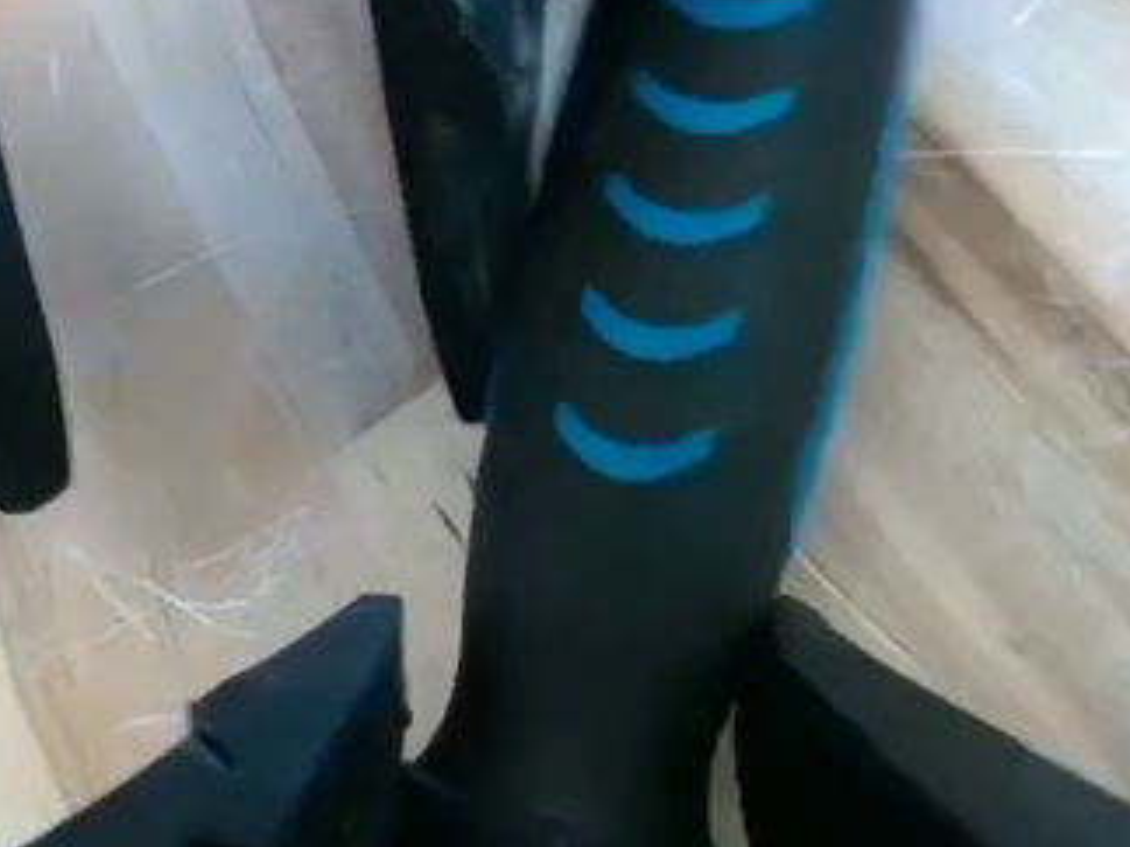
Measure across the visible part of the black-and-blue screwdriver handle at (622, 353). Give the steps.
Actual size: about 2.9 cm
Edge pixels: (506, 326), (830, 402)
Size in pixels = sqrt((830 - 506)^2 + (402 - 326)^2) = 333 px
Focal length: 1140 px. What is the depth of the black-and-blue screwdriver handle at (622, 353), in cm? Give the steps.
Depth = focal length * actual size / size in pixels = 1140 * 2.9 / 333 = 9.9 cm
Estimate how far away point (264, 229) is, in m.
0.13
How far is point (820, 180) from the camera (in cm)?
10.0
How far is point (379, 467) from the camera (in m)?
0.12
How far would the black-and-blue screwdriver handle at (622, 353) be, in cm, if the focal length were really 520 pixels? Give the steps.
Depth = focal length * actual size / size in pixels = 520 * 2.9 / 333 = 4.5 cm
